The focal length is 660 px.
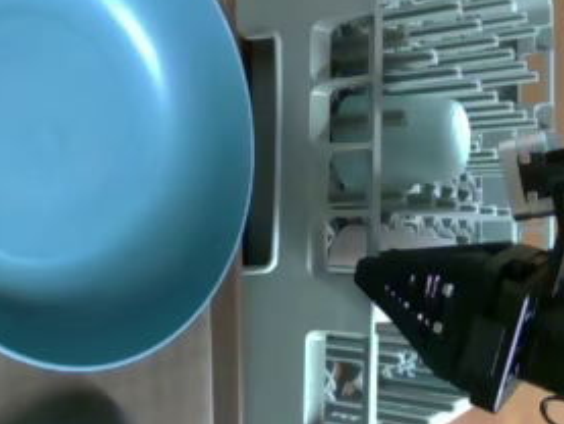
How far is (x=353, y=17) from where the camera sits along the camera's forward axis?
1.275ft

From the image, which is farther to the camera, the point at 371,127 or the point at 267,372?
the point at 267,372

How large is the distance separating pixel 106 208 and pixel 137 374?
3.64 inches

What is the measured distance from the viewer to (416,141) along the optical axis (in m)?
0.461

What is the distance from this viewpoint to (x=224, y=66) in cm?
35.0

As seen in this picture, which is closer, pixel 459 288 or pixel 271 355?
pixel 459 288

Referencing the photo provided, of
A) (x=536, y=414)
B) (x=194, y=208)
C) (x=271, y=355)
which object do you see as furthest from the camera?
(x=536, y=414)

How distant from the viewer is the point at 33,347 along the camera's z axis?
10.27 inches

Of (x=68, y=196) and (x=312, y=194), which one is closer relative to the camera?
(x=68, y=196)

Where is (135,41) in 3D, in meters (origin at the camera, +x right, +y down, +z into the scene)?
(-0.076, -0.088, 0.345)

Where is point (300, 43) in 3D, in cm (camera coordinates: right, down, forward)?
(1.1, -10.2, 40.6)

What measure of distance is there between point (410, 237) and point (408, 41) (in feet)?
0.605

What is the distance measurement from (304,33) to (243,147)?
0.300 ft

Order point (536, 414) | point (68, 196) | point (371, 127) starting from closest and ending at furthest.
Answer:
point (68, 196), point (371, 127), point (536, 414)

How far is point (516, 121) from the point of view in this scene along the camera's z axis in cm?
71.1

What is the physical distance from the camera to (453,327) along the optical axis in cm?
32.4

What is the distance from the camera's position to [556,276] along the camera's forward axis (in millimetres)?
311

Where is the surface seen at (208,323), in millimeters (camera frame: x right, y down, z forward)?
(-45, 69, 409)

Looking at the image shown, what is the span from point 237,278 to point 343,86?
135 mm

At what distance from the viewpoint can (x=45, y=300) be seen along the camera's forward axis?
0.303 m

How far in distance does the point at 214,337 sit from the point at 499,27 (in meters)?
0.475

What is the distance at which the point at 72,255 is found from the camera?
0.323 m

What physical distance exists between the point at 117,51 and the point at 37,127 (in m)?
0.062
